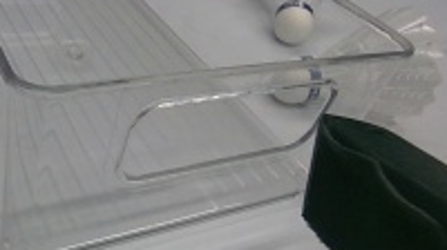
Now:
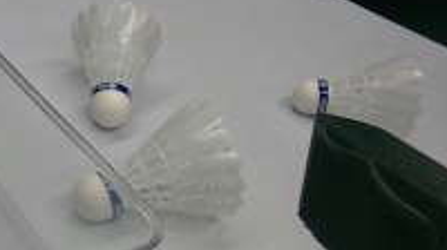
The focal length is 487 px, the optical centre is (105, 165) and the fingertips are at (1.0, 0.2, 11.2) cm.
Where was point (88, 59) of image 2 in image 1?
out of view
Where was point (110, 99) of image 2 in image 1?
[297, 15]
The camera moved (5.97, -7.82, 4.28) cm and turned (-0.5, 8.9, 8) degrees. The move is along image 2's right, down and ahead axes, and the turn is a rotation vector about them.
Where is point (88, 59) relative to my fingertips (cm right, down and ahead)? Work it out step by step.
In image 1: out of view, so can't triangulate
Estimated depth ≈ 32.3 cm
Right of the camera = (x - centre x) * depth / focal length = (88 - 105) * 32.3 / 487 = -1.1 cm
Down from the camera = (y - centre y) * depth / focal length = (59 - 165) * 32.3 / 487 = -7.0 cm
Offset = (right, down, depth) - fingertips = (-1.1, -7.0, 32.3) - (1.0, 0.2, 11.2) = (-2.1, -7.2, 21.1) cm
Between the fingers? no
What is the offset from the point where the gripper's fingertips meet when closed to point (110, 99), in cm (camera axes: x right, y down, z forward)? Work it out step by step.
In image 1: (297, 15)
Lens distortion: small
With the camera's turn undone = (297, 15) rotated by (0.5, -8.9, -8) degrees = (193, -2)
Parallax in y = -2 - 99 = -101 px
Pixels from centre = -2 - 165 = -167 px
Depth = (focal length * move down - pixels from centre * move ahead) / parallax = (487 * (-7.82) - (-167) * 4.28) / (-101) = (-3808.34 - (-714.76)) / (-101) = -3093.58 / (-101) = 30.6 cm
Right of the camera = (x - centre x) * depth / focal length = (110 - 105) * 30.6 / 487 = 0.3 cm
Down from the camera = (y - centre y) * depth / focal length = (99 - 165) * 30.6 / 487 = -4.1 cm
Offset = (right, down, depth) - fingertips = (0.3, -4.1, 30.6) - (1.0, 0.2, 11.2) = (-0.7, -4.3, 19.4) cm
Between the fingers? no
